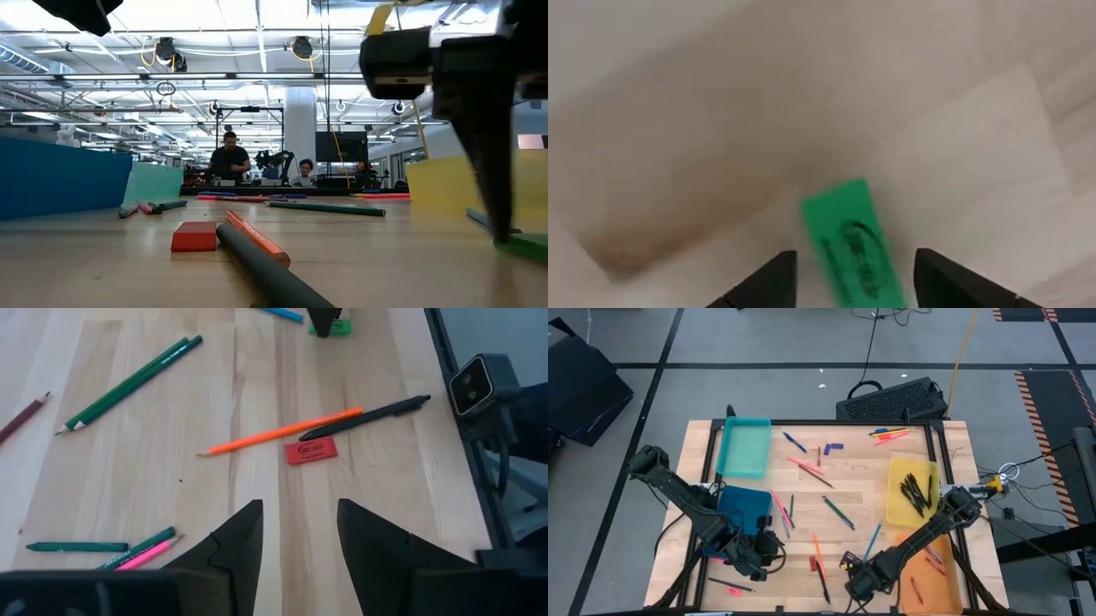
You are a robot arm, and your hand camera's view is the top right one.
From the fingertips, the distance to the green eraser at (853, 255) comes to 0.1in.
